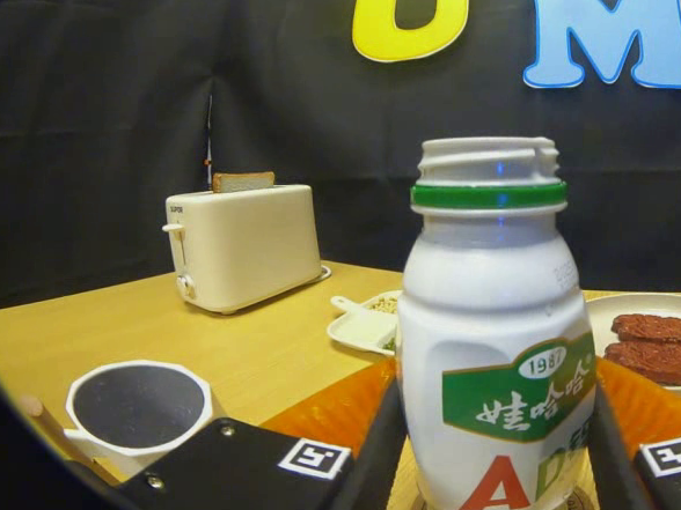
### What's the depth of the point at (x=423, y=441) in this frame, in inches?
I'd estimate 4.0 in.

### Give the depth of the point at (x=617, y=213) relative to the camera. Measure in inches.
I'd estimate 22.1 in.

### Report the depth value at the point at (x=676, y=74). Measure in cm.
Roughly 39.7 cm.

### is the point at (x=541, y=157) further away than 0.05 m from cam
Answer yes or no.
yes

